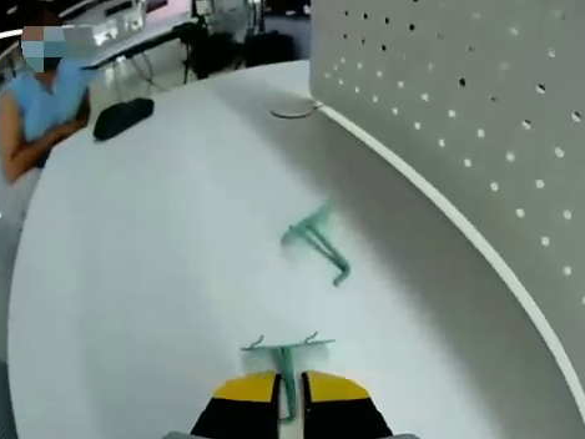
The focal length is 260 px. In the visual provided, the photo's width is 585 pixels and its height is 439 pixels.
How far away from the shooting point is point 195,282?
0.148 m

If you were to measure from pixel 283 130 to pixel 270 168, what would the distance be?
0.222ft

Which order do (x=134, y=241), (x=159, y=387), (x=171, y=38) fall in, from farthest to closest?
(x=171, y=38) > (x=134, y=241) > (x=159, y=387)

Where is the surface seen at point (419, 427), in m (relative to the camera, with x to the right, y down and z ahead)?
(0.065, 0.101, 0.090)

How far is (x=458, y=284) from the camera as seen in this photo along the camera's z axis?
0.145 m

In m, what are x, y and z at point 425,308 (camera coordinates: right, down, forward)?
(0.079, 0.051, 0.135)

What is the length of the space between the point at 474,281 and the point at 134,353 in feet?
0.719

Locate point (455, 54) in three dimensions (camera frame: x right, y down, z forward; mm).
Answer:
(106, -113, 124)

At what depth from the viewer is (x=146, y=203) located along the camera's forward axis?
0.195 metres

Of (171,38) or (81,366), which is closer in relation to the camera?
(81,366)

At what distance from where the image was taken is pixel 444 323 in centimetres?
12.8

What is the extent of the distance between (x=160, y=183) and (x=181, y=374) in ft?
0.532

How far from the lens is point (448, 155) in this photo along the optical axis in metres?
0.168

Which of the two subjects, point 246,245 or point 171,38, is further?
point 171,38

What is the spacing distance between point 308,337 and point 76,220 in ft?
0.749

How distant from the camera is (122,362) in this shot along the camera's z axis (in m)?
0.111

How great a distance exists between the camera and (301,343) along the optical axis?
123 millimetres

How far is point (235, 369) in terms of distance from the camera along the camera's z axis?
11.4 centimetres

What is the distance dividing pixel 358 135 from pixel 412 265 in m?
0.153

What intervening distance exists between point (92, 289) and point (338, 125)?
27.4 centimetres

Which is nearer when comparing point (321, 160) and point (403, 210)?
point (403, 210)

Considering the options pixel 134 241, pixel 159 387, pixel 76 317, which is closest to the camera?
pixel 159 387

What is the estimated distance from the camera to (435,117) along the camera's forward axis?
16.5 centimetres
